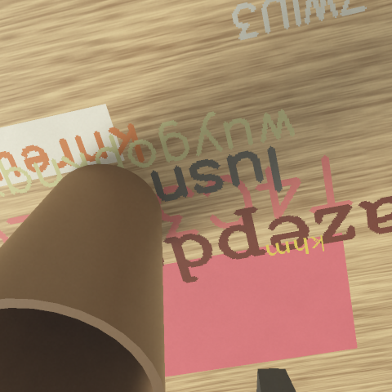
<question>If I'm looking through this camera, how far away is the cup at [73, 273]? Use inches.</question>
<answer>The camera is 5.7in from the cup at [73, 273].</answer>
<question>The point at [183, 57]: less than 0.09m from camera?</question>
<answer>No</answer>
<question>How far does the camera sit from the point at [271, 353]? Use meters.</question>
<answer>0.274m or so.</answer>
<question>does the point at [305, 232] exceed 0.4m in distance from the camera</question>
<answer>No</answer>
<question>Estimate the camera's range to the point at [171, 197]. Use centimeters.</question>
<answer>I'd say 23.1cm.</answer>
